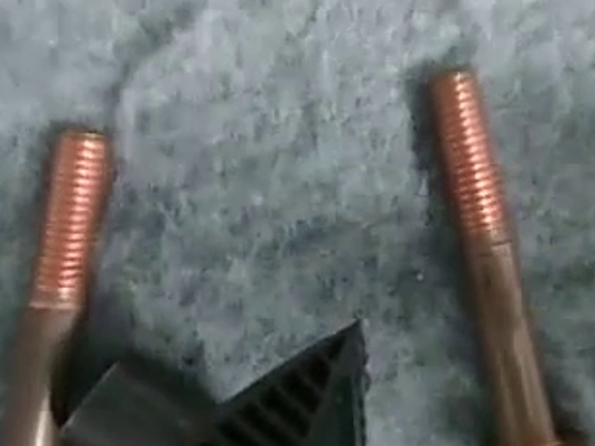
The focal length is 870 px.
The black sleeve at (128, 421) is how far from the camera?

The depth is 0.141 metres.

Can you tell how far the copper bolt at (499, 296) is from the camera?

That's 0.142 metres.

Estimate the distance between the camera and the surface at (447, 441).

Looks like 0.151 metres.

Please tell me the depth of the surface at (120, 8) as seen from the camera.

That's 0.151 metres.

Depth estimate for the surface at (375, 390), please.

Close to 0.152 metres.

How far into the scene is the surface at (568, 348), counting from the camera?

Depth: 0.149 metres.

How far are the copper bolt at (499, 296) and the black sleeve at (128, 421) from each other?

About 0.063 metres, straight-line.

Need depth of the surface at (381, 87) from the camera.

It's roughly 0.149 metres from the lens.

